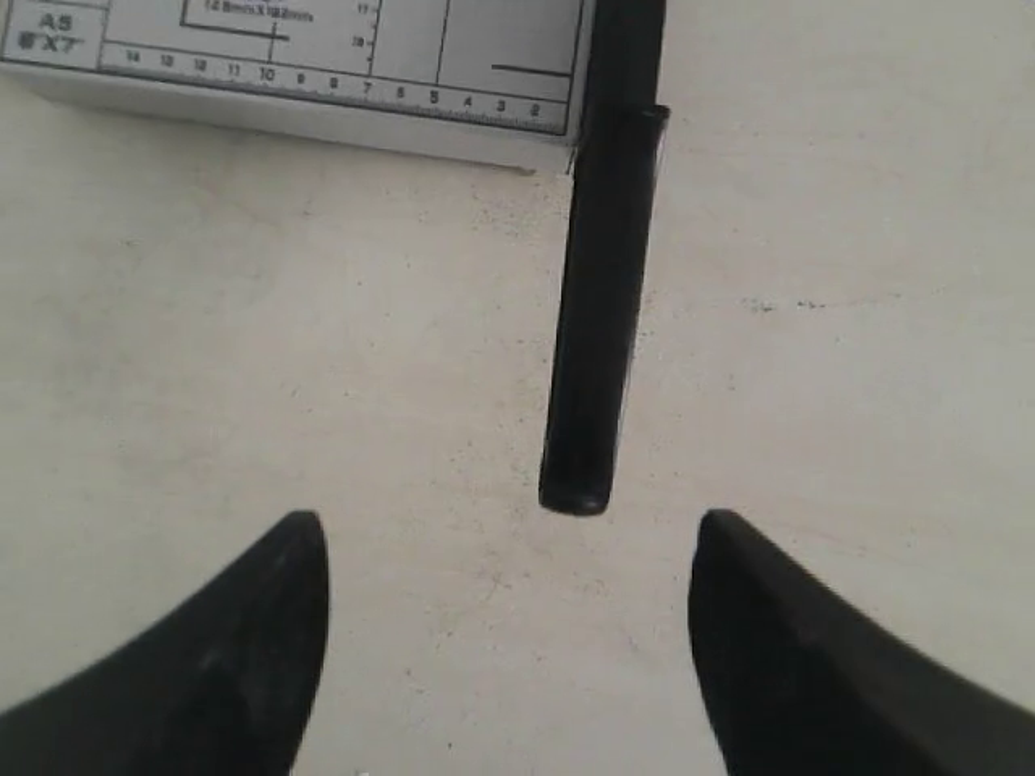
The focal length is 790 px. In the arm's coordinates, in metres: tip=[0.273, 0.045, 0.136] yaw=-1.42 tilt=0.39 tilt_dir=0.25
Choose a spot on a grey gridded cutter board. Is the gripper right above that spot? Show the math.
Grey gridded cutter board: pixel (464, 80)
Where the gripper would land: (522, 464)
Offset right in the picture ≈ -0.019 m
Offset up in the picture ≈ 0.116 m
Picture right, in the arm's axes = (cos(yaw), sin(yaw)) = (cos(-1.42), sin(-1.42)) = (0.150, -0.989)
Picture up, in the arm's axes = (-sin(yaw), cos(yaw)) = (0.989, 0.150)
Move = offset right · picture right + offset up · picture up = -0.019 · (0.150, -0.989) + 0.116 · (0.989, 0.150) = (0.112, 0.036) m
New position = tip + move = (0.273, 0.045) + (0.112, 0.036) = (0.385, 0.081) m
Distance to move = √(0.112² + 0.036²) = 0.118 m
Lined up (within 0.02 m)? 0.118 ≥ 0.02, so no
